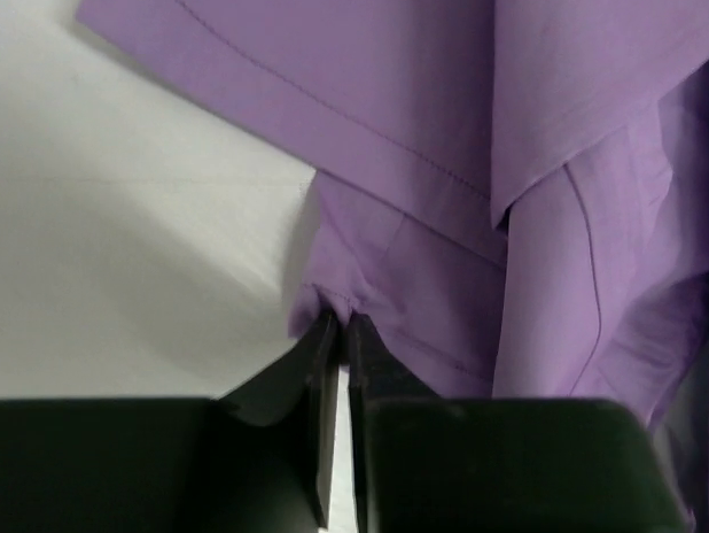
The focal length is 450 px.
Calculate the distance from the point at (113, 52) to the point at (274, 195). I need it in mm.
Roughly 57 millimeters
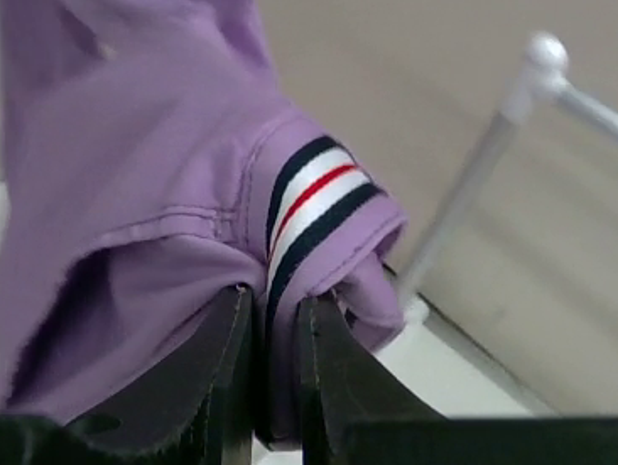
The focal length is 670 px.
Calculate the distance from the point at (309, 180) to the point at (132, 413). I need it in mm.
Roughly 83 millimeters
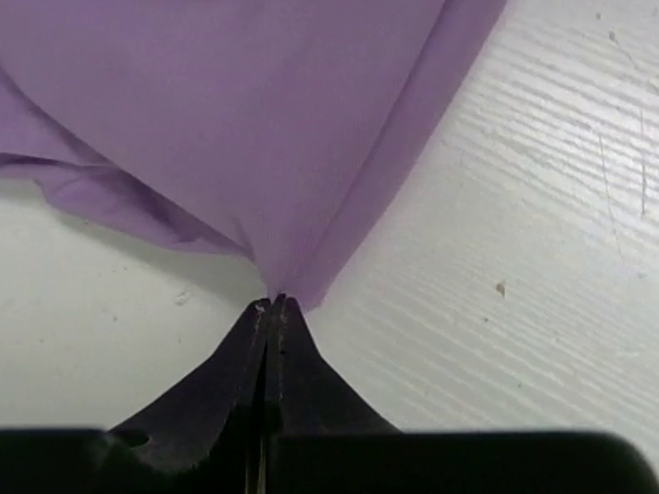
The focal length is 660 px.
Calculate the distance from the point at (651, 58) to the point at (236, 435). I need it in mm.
Roughly 175 millimeters
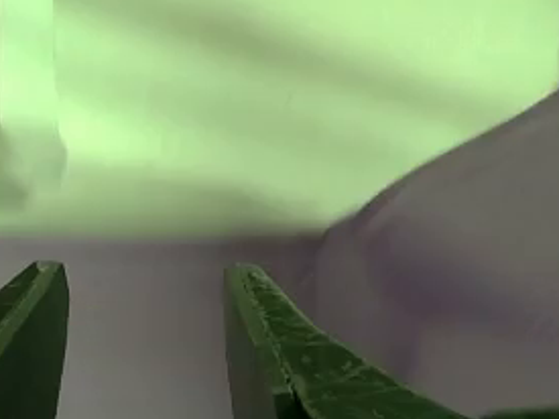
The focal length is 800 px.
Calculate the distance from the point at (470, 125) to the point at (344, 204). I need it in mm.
Roughly 168 millimeters
